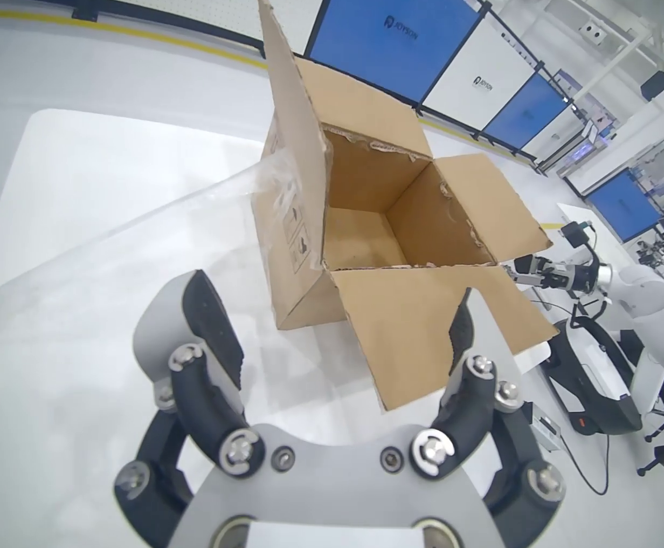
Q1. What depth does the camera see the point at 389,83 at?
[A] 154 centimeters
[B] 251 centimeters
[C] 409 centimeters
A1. [B]

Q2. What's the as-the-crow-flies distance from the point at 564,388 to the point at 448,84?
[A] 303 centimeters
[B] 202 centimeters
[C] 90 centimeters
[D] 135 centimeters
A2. [A]

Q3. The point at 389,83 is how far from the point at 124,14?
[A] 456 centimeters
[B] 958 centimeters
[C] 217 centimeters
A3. [C]

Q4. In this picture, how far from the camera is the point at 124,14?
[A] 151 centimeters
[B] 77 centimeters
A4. [A]

